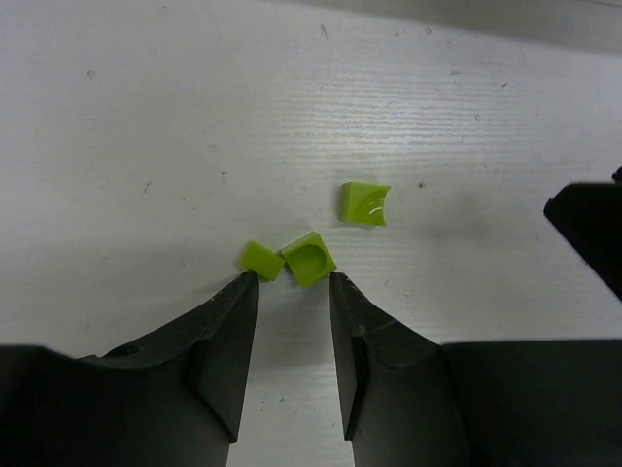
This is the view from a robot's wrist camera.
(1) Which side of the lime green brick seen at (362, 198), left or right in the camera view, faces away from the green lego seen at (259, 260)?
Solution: Right
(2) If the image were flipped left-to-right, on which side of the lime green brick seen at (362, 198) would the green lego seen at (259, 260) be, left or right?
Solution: Right
